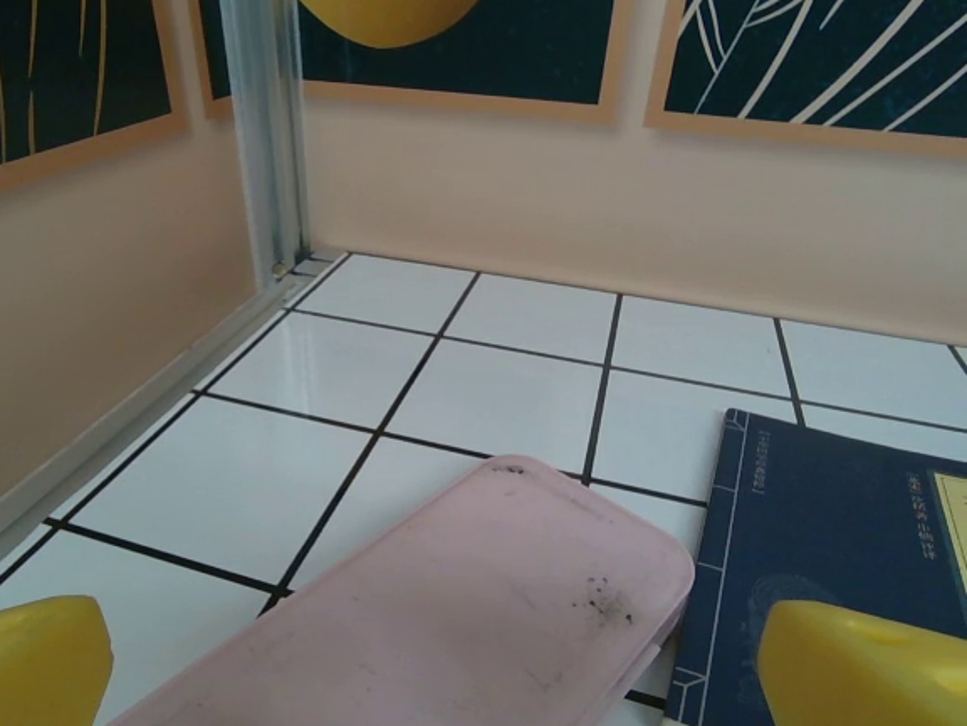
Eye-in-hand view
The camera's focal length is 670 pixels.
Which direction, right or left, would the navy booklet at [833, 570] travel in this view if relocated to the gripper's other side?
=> left
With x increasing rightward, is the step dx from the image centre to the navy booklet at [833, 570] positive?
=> yes
